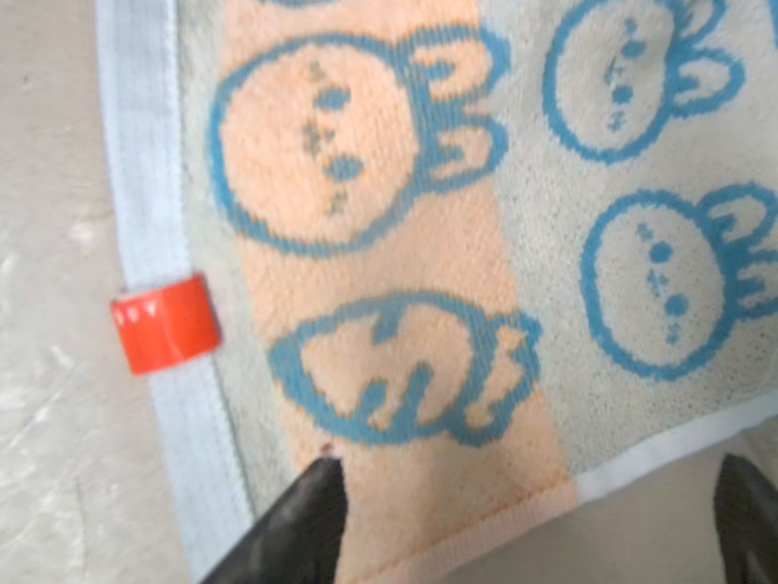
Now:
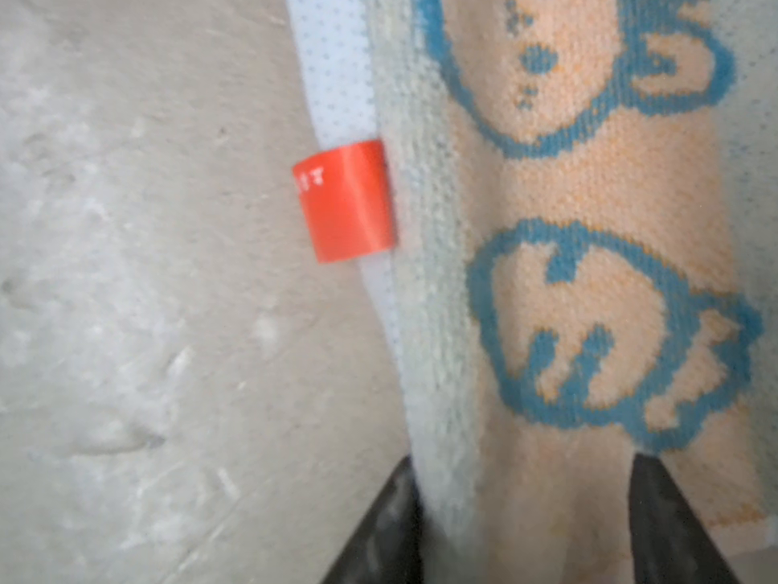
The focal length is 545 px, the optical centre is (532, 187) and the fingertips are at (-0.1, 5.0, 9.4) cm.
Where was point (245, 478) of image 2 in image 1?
[76, 350]
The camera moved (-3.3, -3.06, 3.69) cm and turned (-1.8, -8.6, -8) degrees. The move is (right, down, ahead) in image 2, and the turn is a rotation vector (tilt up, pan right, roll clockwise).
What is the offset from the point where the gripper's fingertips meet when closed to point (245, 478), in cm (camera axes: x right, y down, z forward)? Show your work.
Same point in image 1: (76, 350)
Lens distortion: small
Corrected for the turn = (76, 350) rotated by (1.8, 8.6, 8) degrees = (188, 263)
Disparity in y = 263 - 478 = -215 px
Pixels from centre = 263 - 187 = 76 px
Depth = (focal length * move down - pixels from centre * move ahead) / disparity = (545 * (-3.06) - 76 * 3.69) / (-215) = (-1667.7 - 280.44) / (-215) = -1948.14 / (-215) = 9.1 cm
Right of the camera ≈ -4.8 cm
Down from the camera ≈ 4.5 cm
From the fingertips = (right, down, depth) - fingertips = (-4.8, 4.5, 9.1) - (-0.1, 5.0, 9.4) = (-4.7, -0.5, -0.3) cm
Between the fingers? maybe
